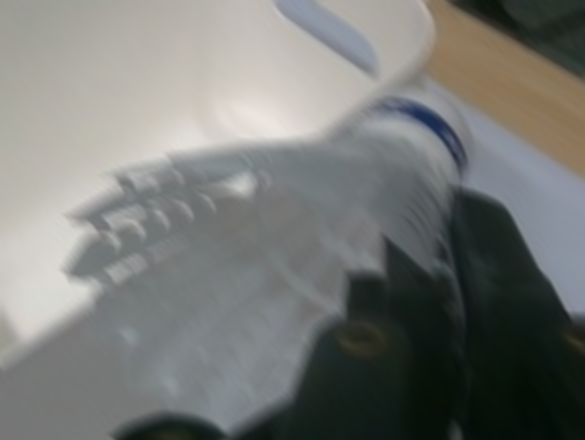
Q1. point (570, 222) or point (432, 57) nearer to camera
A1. point (570, 222)

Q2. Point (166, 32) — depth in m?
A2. 0.363

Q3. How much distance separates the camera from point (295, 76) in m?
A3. 0.352

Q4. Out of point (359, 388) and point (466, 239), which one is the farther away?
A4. point (466, 239)

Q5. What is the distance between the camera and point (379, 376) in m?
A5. 0.067

